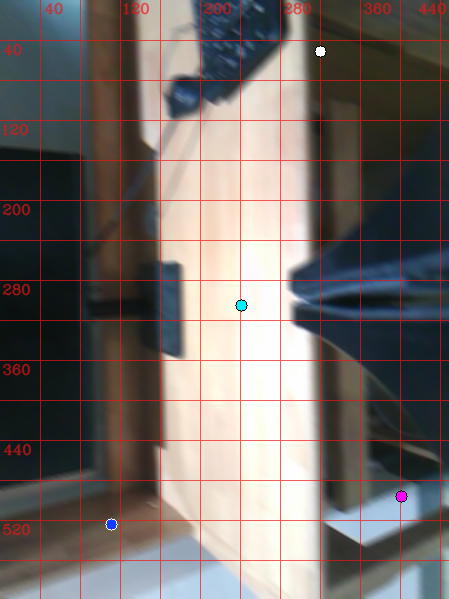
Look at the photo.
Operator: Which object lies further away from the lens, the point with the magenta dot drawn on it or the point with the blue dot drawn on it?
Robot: point with the magenta dot drawn on it
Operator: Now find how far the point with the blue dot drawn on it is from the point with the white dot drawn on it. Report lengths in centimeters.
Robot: 85.1
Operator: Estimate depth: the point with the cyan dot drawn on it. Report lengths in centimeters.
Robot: 67.5
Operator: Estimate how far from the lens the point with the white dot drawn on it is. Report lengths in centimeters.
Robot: 66.0
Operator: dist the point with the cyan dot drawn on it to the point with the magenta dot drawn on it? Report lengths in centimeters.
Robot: 78.8
